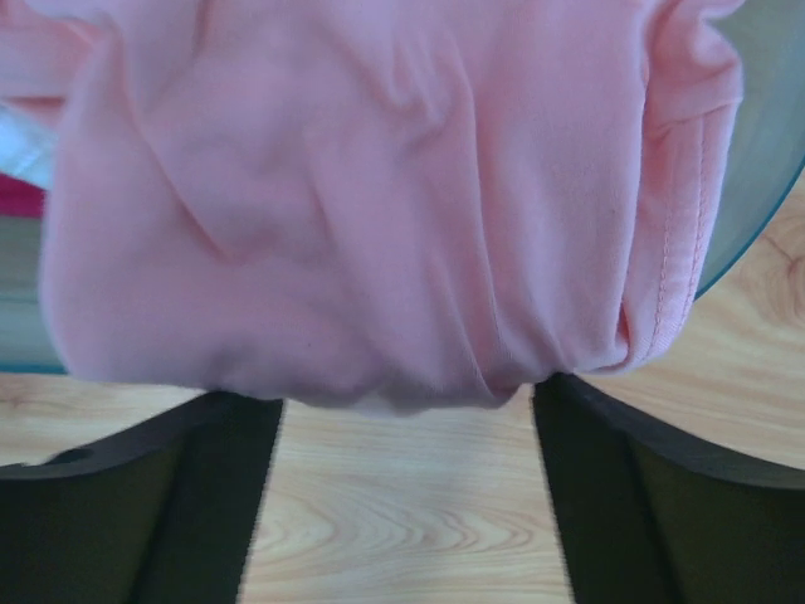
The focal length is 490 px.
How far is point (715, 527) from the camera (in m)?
0.06
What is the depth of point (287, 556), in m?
0.22
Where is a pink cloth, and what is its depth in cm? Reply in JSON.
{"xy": [404, 206], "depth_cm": 10.3}
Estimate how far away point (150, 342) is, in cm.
9.9
